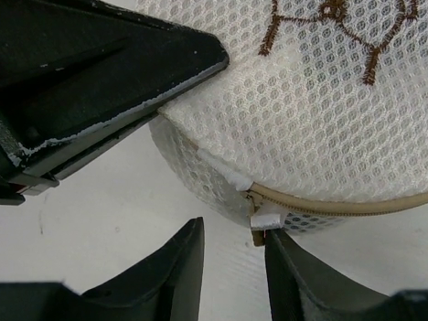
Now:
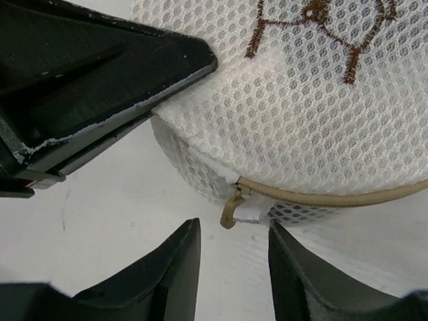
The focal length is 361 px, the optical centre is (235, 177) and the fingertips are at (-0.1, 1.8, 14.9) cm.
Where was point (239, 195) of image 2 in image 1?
[249, 203]
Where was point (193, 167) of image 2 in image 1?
[195, 172]
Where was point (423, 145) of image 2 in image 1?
out of view
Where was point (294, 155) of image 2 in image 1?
[310, 159]
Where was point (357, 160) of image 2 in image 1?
[375, 165]
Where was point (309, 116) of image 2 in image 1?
[326, 118]
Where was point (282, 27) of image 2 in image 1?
[298, 24]
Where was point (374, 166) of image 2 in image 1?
[393, 172]
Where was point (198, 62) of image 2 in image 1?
[210, 59]
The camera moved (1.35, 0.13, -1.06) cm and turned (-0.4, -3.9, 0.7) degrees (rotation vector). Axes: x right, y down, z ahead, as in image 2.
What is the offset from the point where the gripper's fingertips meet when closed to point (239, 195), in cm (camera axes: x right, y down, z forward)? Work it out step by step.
In image 1: (249, 203)
Lens distortion: small
Corrected for the turn = (249, 203) rotated by (0.4, 3.9, -0.7) degrees = (274, 200)
Shift in x = 274 − 239 = 35 px
Pixels from centre = 274 − 235 = 39 px
Depth = (focal length × move right − pixels from centre × move ahead) ÷ shift = (361 × 1.35 − 39 × (-1.06)) ÷ 35 = (487.35 − (-41.34)) ÷ 35 = 528.69 ÷ 35 = 15.1 cm
Right of the camera = (x − centre x) × depth ÷ focal length = (239 − 235) × 15.1 ÷ 361 = 0.2 cm
Down from the camera = (y − centre y) × depth ÷ focal length = (195 − 177) × 15.1 ÷ 361 = 0.8 cm
From the fingertips = (right, down, depth) − fingertips = (0.2, 0.8, 15.1) − (-0.1, 1.8, 14.9) = (0.3, -1.0, 0.2) cm
Would closing now pinch that exact spot? maybe
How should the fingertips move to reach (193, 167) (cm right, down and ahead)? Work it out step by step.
In image 1: (195, 172)
Lens distortion: small
Corrected for the turn = (195, 172) rotated by (0.4, 3.9, -0.7) degrees = (220, 170)
Shift in x = 220 − 193 = 27 px
Pixels from centre = 220 − 235 = -15 px
Depth = (focal length × move right − pixels from centre × move ahead) ÷ shift = (361 × 1.35 − (-15) × (-1.06)) ÷ 27 = (487.35 − 15.9) ÷ 27 = 471.45 ÷ 27 = 17.5 cm
Right of the camera = (x − centre x) × depth ÷ focal length = (193 − 235) × 17.5 ÷ 361 = -2.0 cm
Down from the camera = (y − centre y) × depth ÷ focal length = (167 − 177) × 17.5 ÷ 361 = -0.5 cm
From the fingertips = (right, down, depth) − fingertips = (-2.0, -0.5, 17.5) − (-0.1, 1.8, 14.9) = (-1.9, -2.3, 2.6) cm
Would closing now pinch that exact spot? no
